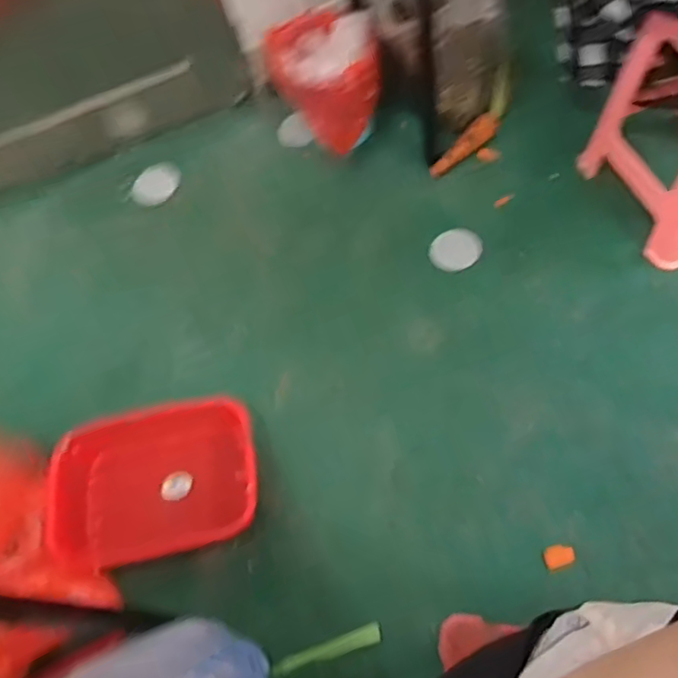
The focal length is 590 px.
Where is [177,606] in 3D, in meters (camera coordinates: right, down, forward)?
(-0.284, 0.477, 1.051)

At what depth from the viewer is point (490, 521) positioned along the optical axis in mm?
1045

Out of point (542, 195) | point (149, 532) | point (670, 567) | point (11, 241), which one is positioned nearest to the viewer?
point (670, 567)

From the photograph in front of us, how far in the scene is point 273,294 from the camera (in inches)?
55.34

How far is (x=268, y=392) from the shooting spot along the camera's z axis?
4.258ft

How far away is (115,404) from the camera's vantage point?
1.257m

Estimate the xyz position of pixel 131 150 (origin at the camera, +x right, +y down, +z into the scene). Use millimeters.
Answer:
(-510, -465, 1598)

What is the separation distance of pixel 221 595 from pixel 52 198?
3.488 ft

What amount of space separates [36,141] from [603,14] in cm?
129.0

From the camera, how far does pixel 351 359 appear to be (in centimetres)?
131.1

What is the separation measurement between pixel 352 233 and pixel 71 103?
72.3cm

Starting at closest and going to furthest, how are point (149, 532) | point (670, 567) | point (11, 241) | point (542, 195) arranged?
1. point (670, 567)
2. point (149, 532)
3. point (542, 195)
4. point (11, 241)

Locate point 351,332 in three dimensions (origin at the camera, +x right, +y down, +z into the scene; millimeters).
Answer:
(32, -12, 1347)

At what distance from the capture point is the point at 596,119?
131.3 centimetres

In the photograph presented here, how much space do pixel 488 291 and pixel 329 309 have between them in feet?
1.201

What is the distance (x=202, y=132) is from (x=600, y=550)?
1.354m

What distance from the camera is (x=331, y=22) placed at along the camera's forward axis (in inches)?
53.37

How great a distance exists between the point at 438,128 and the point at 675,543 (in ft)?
3.462

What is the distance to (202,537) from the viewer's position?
3.665 ft

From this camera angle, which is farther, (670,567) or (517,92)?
(517,92)

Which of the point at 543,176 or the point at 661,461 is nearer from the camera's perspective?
the point at 661,461

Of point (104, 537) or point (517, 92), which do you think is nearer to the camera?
point (104, 537)

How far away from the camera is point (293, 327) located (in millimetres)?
1370
